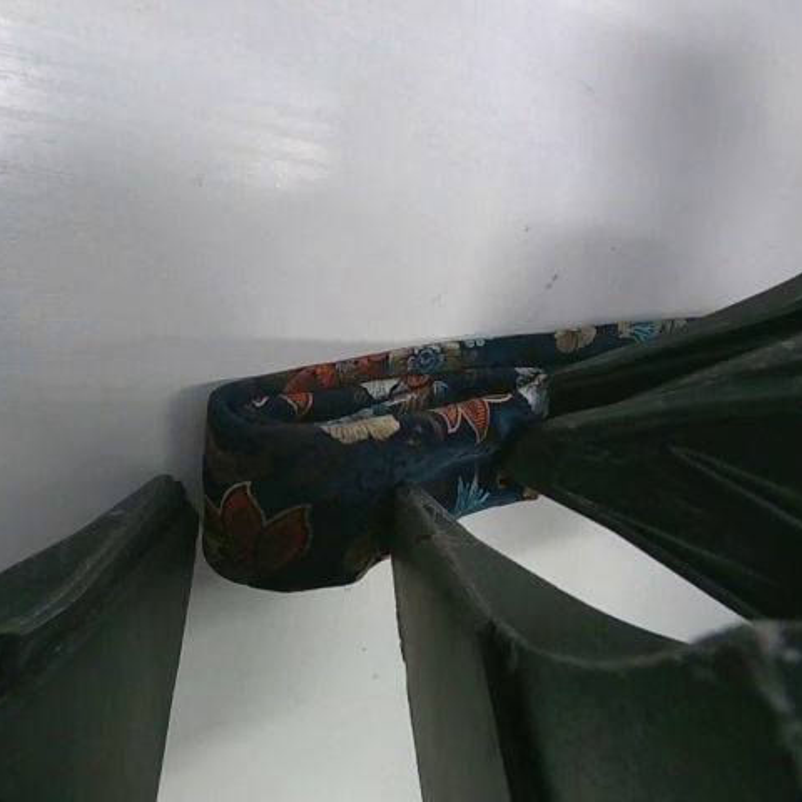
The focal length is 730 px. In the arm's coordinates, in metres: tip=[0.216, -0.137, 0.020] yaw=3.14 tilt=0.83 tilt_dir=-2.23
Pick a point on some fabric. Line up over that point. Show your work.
Fabric: at (338, 430)
Going straight down, the gripper lands at: (287, 489)
Error right in the image ~ 0.004 m
Error up in the image ~ 0.015 m
Image right, in the arm's axes = (cos(yaw), sin(yaw)) = (cos(3.14), sin(3.14)) = (-1.000, 0.002)
Image up, in the arm's axes = (-sin(yaw), cos(yaw)) = (-0.002, -1.000)
Move = error right * image right + error up * image up = 0.004 * (-1.000, 0.002) + 0.015 * (-0.002, -1.000) = (-0.004, -0.015) m
Target = tip + move = (0.216, -0.137) + (-0.004, -0.015) = (0.212, -0.152) m
Distance to move = sqrt((-0.004)**2 + (-0.015)**2) = 0.016 m
Lined up to begin with (within 0.02 m)? 0.016 < 0.02, so yes
